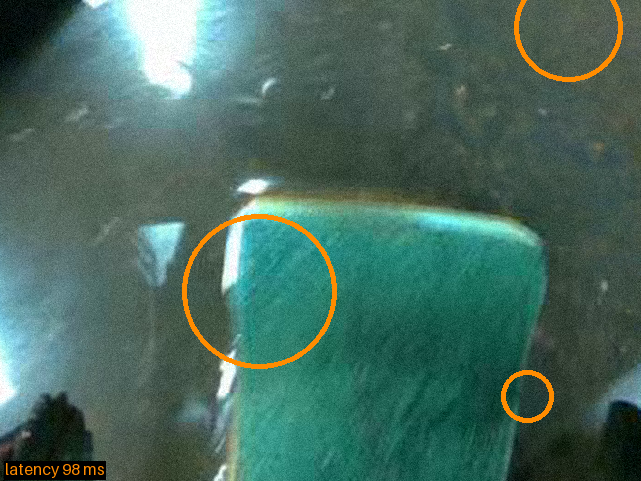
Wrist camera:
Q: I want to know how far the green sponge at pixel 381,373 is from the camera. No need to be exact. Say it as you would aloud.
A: one hundred six millimetres
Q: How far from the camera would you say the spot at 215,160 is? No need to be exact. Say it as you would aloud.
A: one hundred twenty-seven millimetres
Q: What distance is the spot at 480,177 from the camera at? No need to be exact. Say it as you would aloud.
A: one hundred thirty millimetres
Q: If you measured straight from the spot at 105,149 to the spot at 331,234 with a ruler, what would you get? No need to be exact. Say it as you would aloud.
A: fifty-six millimetres
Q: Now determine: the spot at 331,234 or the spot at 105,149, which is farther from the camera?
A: the spot at 105,149
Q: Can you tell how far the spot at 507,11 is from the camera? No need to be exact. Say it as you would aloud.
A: one hundred twenty-four millimetres
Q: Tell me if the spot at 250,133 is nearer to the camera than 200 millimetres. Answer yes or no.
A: yes
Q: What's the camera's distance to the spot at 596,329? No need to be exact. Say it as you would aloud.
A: one hundred thirty-seven millimetres
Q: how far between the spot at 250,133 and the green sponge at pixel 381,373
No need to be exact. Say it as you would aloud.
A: fifty-seven millimetres
